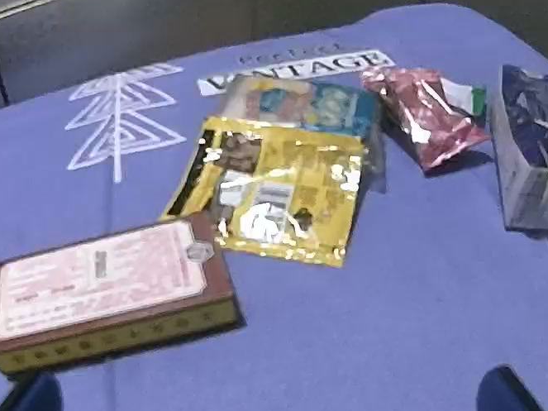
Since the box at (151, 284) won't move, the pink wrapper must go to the left in the image to meet it.
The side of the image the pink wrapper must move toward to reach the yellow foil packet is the left.
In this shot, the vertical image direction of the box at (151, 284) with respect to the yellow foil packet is down.
